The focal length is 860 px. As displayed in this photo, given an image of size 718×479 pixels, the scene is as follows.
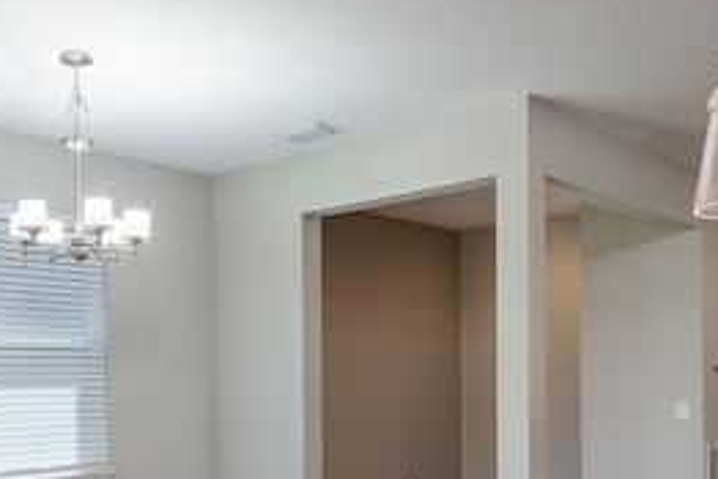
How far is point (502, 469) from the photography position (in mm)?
4295

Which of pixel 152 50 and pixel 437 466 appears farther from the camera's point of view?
pixel 437 466

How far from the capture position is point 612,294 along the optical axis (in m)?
6.40

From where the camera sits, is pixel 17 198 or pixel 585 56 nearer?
pixel 585 56

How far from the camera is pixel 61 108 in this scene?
4317 millimetres

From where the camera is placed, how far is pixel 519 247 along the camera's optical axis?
434 centimetres

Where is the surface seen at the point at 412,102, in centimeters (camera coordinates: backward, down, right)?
(-450, -66, 24)

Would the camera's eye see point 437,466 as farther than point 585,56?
Yes

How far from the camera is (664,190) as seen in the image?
224 inches

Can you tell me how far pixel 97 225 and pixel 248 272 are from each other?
2.01 meters

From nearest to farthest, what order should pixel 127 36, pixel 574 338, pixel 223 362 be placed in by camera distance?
pixel 127 36 → pixel 223 362 → pixel 574 338

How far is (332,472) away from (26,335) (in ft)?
9.35

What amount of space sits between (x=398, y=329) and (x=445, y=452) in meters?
1.29

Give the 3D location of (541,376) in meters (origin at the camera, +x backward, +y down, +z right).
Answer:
(-4.33, 0.69, 0.88)

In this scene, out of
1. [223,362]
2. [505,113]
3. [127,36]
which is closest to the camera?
[127,36]

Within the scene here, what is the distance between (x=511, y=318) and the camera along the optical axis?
14.2 feet

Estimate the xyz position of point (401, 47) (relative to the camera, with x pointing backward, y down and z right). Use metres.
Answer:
(-3.79, -0.78, 0.15)

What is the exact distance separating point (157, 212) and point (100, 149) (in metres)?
0.56

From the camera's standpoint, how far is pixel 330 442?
6.56 meters

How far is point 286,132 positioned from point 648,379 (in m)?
3.12

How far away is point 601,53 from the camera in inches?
156

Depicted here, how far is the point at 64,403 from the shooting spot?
188 inches

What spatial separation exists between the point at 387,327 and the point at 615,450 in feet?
6.76
